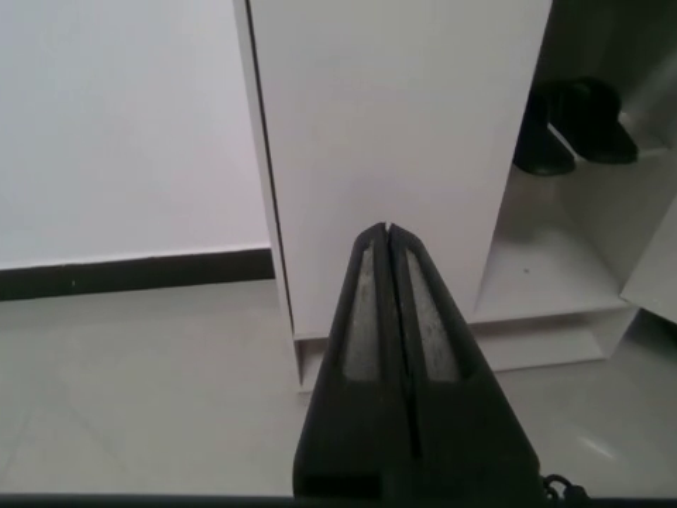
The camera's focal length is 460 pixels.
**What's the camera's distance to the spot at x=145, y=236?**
around 0.813 m

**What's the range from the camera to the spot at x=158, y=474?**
around 0.632 m

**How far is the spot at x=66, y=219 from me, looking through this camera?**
around 0.774 m

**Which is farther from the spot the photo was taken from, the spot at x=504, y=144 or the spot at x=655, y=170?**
the spot at x=655, y=170

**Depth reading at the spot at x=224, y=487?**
around 0.611 m

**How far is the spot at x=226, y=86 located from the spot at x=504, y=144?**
around 0.404 m

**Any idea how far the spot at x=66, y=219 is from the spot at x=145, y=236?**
around 0.125 m

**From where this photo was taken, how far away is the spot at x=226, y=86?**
around 0.661 m

